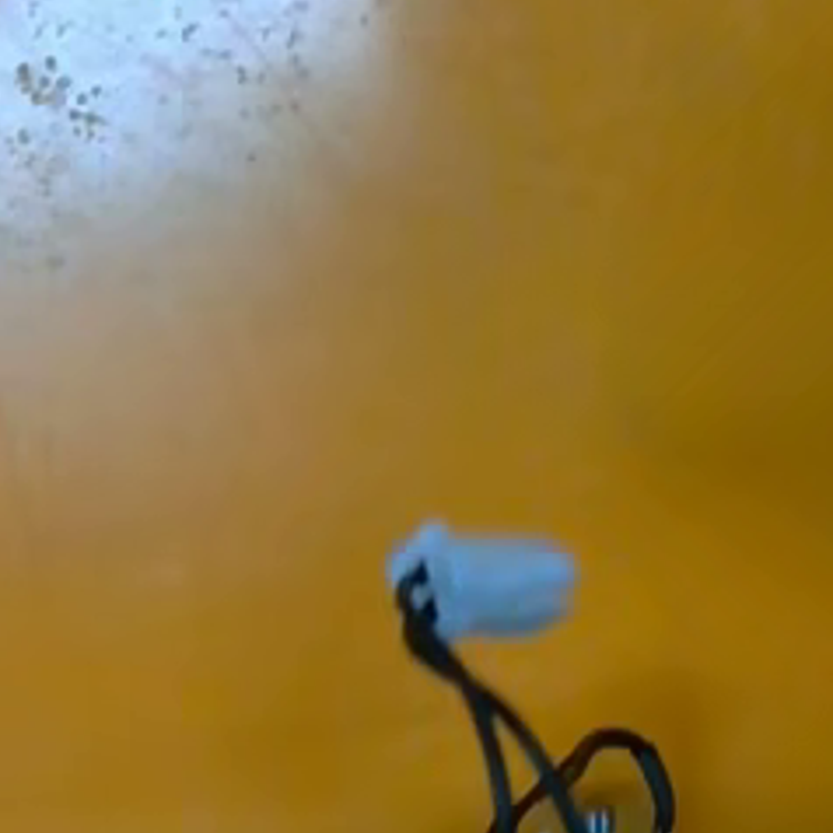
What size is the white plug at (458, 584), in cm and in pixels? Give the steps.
Real size ≈ 1.5 cm
Edges: (391, 573), (567, 603)
Size in the image = √((567 − 391)² + (603 − 573)²) = 179 px
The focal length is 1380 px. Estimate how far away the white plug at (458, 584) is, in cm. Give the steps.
Depth = focal length × real size ÷ size in the image = 1380 × 1.5 ÷ 179 = 11.6 cm
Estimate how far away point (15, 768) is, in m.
0.124
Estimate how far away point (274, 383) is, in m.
0.116
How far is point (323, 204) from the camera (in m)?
0.113
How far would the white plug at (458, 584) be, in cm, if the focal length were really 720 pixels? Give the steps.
Depth = focal length × real size ÷ size in the image = 720 × 1.5 ÷ 179 = 6.0 cm
